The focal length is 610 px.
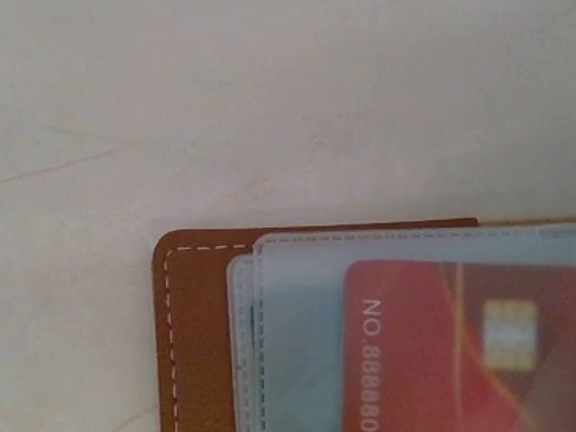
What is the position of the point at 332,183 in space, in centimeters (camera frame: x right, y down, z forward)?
(0.8, -0.6, 11.0)

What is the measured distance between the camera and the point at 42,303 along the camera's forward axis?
100 millimetres

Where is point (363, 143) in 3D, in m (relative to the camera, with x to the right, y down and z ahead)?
(0.014, -0.013, 0.112)

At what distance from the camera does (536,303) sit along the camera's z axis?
0.097m

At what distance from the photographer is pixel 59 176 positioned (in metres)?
0.105

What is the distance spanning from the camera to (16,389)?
0.316ft

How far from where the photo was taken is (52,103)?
10.7 centimetres

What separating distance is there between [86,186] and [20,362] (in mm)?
32

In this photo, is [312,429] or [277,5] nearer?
[312,429]

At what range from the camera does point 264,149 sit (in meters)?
0.110

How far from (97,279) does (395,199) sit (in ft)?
0.179

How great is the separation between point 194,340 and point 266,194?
0.094ft

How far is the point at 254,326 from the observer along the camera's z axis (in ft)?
0.312

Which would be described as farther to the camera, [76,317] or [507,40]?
[507,40]

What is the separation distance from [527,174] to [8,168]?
0.307 feet

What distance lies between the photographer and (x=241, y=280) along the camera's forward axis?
0.098 m
